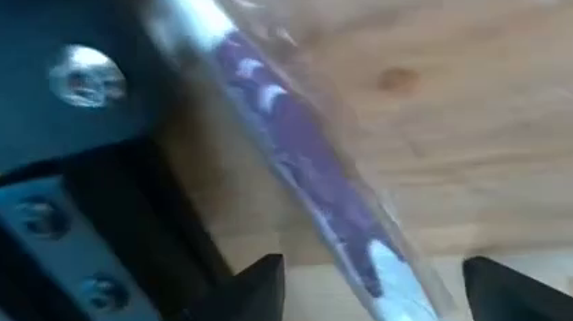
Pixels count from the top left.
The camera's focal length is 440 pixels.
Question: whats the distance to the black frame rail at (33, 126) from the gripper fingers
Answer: 3.0 in

